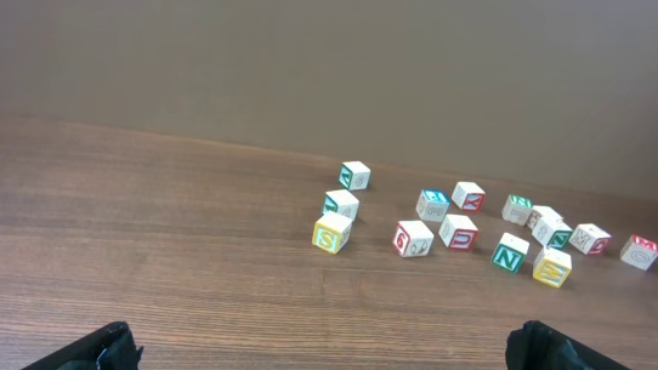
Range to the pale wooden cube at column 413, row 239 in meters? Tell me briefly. It's 0.417 meters away.
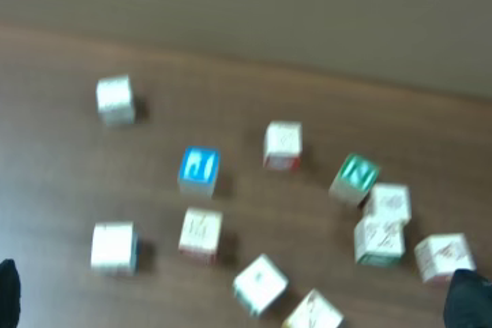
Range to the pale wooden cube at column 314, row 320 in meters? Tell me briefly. It's 0.320 meters away.
